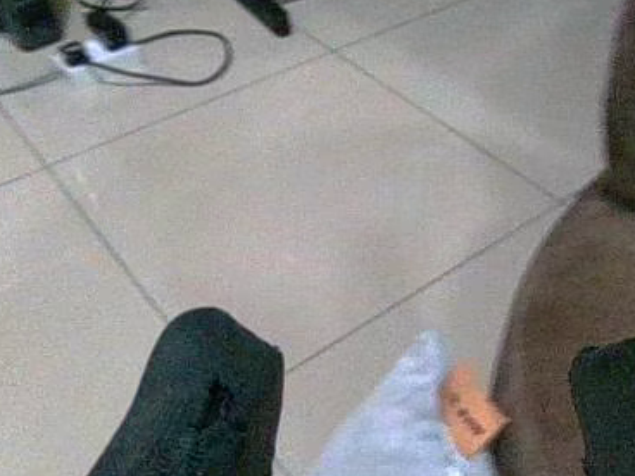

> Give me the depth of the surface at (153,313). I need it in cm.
~87.4 cm.
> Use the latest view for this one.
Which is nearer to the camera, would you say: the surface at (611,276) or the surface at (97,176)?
The surface at (611,276).
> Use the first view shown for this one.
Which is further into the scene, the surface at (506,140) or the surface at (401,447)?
The surface at (506,140).
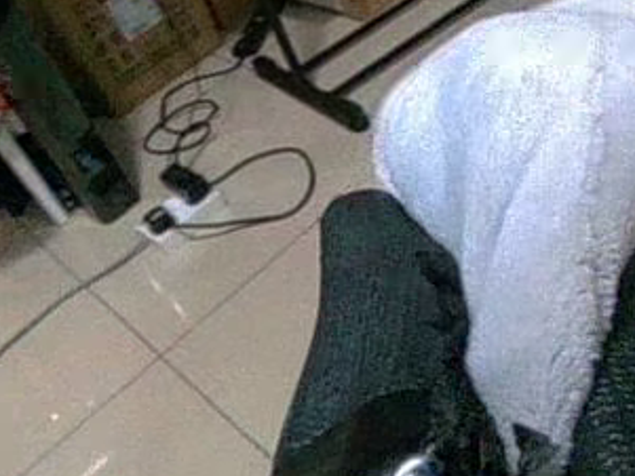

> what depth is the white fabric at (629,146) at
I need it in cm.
~6.2 cm.
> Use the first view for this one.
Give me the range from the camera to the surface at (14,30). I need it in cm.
~134.4 cm.
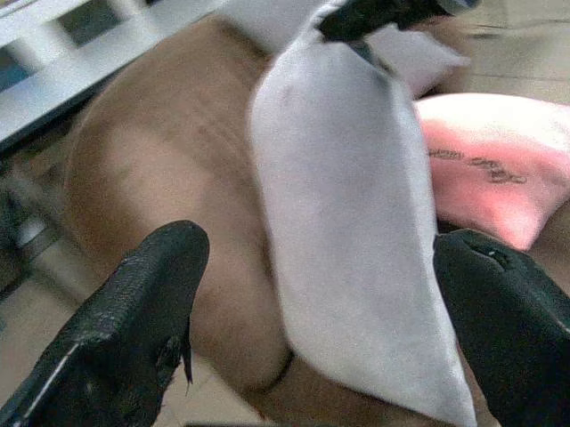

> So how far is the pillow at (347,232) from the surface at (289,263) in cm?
~8.8 cm.
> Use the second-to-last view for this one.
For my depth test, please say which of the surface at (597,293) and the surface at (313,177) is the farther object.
The surface at (313,177).
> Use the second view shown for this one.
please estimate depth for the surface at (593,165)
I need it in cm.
~6.1 cm.
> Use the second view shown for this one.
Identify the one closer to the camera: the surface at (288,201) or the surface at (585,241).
The surface at (585,241).
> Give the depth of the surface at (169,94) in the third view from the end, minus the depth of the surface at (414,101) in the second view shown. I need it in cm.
113.8 cm.
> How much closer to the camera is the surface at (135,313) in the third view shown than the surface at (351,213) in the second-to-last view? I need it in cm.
2.7 cm.
